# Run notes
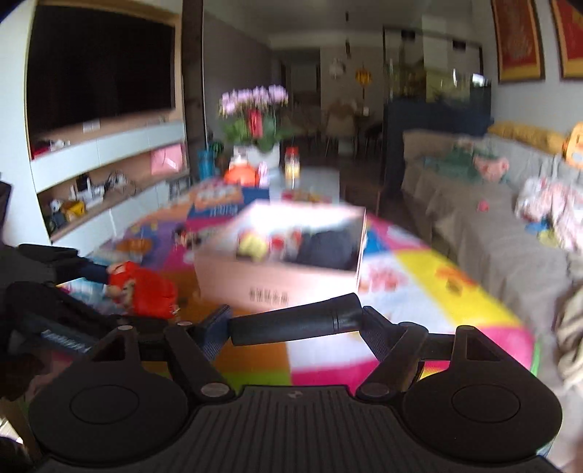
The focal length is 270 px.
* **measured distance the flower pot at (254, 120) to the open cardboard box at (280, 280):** 1.21 m
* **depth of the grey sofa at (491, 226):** 0.75 m
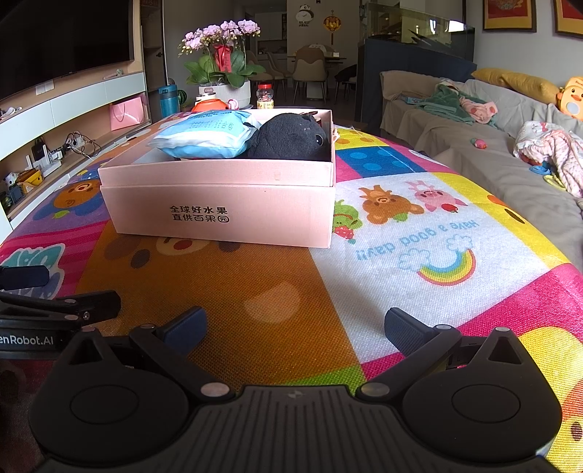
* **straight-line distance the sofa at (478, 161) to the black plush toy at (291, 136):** 0.77 m
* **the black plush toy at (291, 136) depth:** 0.19 m
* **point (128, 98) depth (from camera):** 1.79 m
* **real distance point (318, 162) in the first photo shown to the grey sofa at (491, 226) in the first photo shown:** 3.18 m
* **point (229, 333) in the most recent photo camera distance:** 0.14 m
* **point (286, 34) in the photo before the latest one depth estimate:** 4.20 m
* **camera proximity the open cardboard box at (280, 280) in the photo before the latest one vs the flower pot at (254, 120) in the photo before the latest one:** the open cardboard box
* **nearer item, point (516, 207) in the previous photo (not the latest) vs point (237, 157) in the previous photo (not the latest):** point (516, 207) in the previous photo (not the latest)
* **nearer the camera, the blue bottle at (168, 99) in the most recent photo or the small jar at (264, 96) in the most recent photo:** the blue bottle
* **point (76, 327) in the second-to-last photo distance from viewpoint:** 0.11 m
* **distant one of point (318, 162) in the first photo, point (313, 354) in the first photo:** point (318, 162) in the first photo
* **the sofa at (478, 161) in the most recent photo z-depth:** 0.68 m
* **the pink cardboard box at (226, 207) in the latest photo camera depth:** 0.18 m
